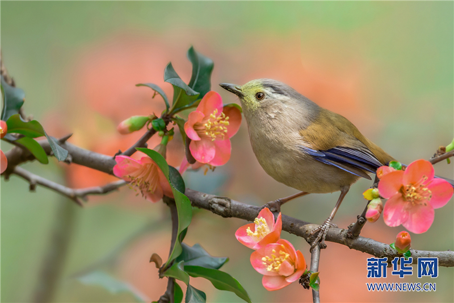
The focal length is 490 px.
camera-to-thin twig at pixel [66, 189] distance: 309 mm.
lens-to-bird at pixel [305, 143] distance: 250 mm.
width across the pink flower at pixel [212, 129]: 35 mm.
